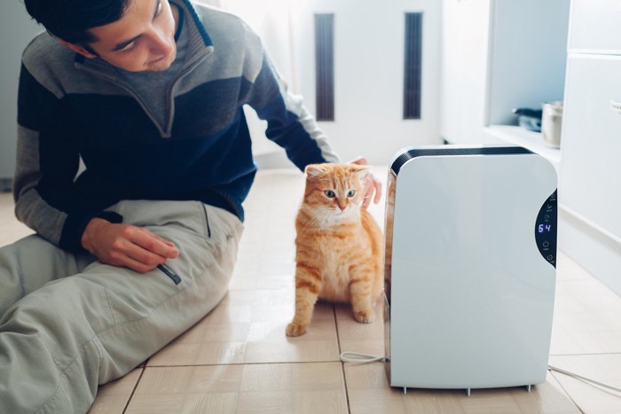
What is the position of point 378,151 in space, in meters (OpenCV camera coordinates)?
(0.29, -0.24, 2.80)

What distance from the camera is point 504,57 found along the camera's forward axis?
6.88 ft

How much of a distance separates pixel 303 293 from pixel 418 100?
1670mm

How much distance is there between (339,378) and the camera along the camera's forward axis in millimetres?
1128

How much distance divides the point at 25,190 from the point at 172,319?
0.41m

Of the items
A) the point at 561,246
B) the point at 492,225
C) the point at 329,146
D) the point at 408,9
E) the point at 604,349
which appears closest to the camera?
the point at 492,225

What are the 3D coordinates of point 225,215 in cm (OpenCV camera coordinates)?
(-18, 2, 140)

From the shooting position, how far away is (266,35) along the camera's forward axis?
8.29 ft

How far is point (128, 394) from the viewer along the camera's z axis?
1.10m

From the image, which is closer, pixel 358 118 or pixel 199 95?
pixel 199 95

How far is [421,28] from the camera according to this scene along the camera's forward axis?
2.66m

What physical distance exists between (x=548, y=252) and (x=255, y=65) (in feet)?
2.27

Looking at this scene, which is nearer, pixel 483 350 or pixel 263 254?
pixel 483 350

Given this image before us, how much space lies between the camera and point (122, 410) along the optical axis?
105 cm

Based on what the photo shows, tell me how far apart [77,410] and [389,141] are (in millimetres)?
2008

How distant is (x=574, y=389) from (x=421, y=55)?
1.87 meters

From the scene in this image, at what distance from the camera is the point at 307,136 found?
1435 mm

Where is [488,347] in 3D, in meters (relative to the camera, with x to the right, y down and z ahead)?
(0.29, 0.23, 1.04)

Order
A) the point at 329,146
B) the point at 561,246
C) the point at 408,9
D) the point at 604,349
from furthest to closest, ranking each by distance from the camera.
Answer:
the point at 408,9 → the point at 561,246 → the point at 329,146 → the point at 604,349

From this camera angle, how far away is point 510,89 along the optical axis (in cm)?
213

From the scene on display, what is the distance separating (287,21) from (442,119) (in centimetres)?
76

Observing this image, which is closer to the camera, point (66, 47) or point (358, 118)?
point (66, 47)

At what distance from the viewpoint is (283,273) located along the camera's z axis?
1.61 meters
